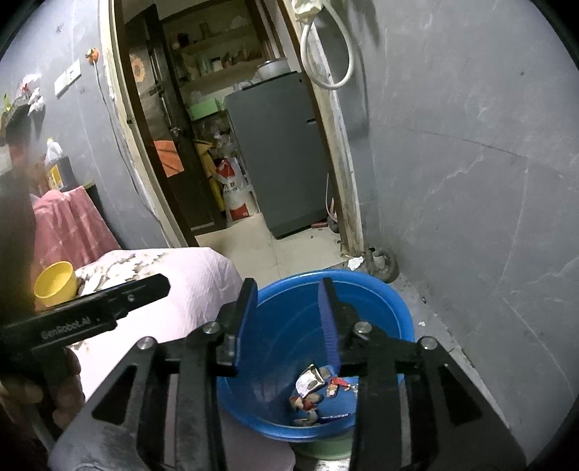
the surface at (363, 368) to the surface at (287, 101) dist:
1143 mm.
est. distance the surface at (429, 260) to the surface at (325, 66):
727 mm.
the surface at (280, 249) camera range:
1233 mm.
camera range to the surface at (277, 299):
369 mm.
